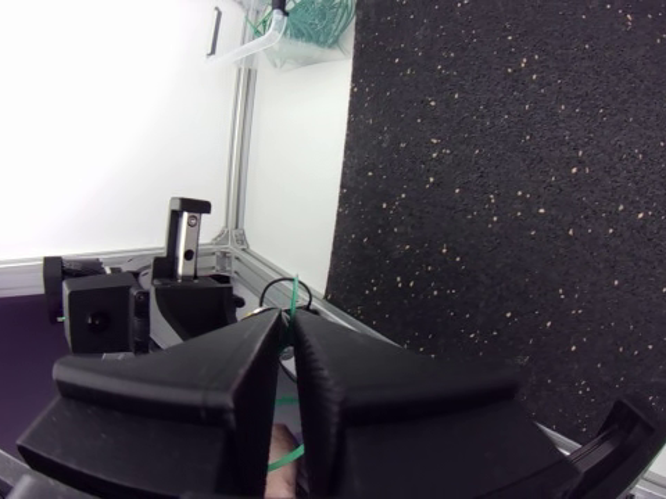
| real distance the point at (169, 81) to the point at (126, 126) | 15 cm |
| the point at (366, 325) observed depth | 50 cm |
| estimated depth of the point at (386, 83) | 41 cm |
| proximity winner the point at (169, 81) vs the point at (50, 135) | The point at (50, 135) |
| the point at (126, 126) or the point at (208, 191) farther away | The point at (208, 191) |
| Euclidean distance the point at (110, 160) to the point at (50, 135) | 16 cm |
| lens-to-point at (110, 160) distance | 55 cm |
